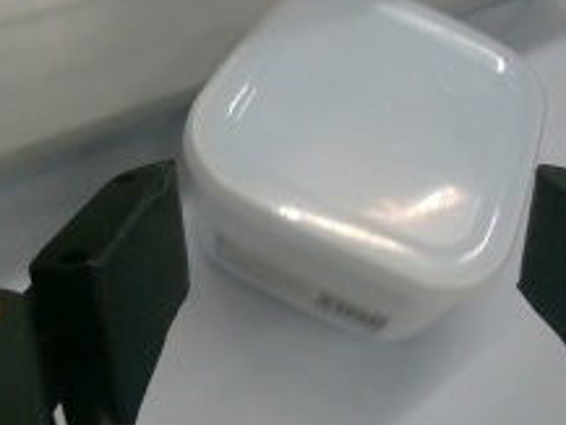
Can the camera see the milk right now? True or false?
False.
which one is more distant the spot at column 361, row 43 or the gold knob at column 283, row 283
Not found.
